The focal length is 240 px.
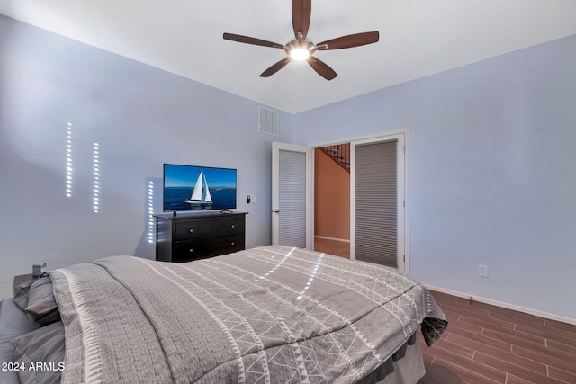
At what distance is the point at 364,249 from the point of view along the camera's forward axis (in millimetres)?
3750

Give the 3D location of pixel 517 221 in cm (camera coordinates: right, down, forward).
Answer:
(243, 31, 256)

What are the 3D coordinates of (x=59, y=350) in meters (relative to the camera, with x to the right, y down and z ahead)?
(-0.65, 0.45, 0.69)

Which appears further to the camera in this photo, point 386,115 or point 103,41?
point 386,115

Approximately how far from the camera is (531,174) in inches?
98.1

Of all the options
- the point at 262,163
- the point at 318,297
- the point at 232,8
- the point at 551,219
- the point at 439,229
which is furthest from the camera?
the point at 262,163

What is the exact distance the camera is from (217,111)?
3.58m

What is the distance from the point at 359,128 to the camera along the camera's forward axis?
3.80 m

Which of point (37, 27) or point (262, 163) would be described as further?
point (262, 163)

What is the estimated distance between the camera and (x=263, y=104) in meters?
4.17

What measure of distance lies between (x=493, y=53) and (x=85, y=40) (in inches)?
172

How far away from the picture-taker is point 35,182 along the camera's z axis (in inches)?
89.5

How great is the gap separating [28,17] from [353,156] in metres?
3.94

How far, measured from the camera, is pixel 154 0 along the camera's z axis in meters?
1.96

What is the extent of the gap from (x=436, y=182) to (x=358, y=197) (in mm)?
1092

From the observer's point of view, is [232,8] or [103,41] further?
[103,41]

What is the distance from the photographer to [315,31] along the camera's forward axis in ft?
7.57

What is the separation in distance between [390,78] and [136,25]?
2.97 meters

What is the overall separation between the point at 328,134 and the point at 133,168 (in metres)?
2.95

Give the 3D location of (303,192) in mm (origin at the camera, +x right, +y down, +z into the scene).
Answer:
(289, 17, 4441)

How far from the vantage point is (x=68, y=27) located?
2.31 m

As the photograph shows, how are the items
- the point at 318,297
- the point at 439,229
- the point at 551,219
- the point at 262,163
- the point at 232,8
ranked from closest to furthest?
the point at 318,297, the point at 232,8, the point at 551,219, the point at 439,229, the point at 262,163

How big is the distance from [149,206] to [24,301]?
197 centimetres
